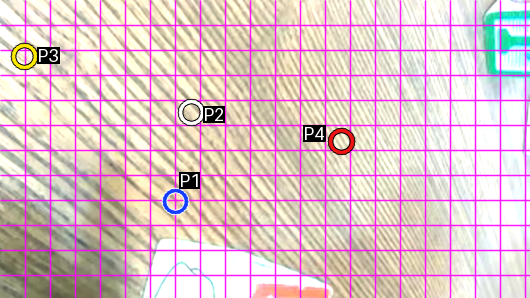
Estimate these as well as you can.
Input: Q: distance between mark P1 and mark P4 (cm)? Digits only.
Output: 6.6
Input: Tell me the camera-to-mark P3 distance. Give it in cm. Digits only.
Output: 8.8
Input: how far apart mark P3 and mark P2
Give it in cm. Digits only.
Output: 4.1
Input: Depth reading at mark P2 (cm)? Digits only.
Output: 11.9
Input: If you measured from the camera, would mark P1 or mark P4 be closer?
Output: mark P1
